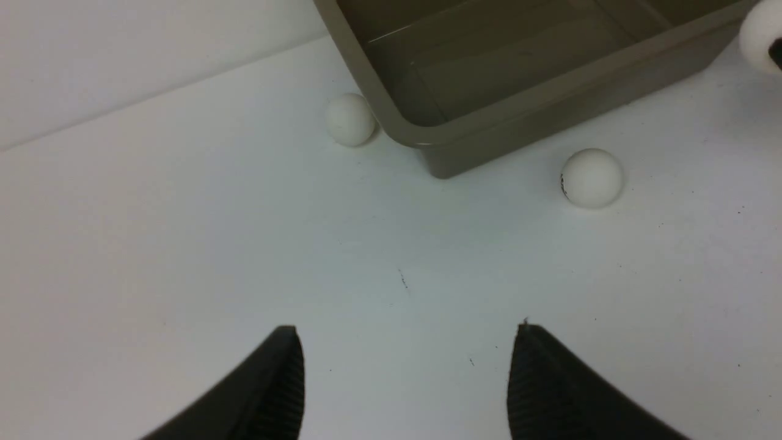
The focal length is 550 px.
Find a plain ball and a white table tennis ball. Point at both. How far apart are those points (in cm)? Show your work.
Plain ball: at (761, 28), depth ≈ 27.6 cm
White table tennis ball: at (590, 179), depth ≈ 37.6 cm
Gap in the image plane ≈ 8.4 cm
Depth gap = 37.6 − 27.6 = 10.0 cm
Distance = √(gap in the image plane² + depth gap²) = √(8.4² + 10.0²) = 13.1 cm
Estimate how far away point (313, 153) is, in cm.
45.1
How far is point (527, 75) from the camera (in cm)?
46.2
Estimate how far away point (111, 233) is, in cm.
43.1
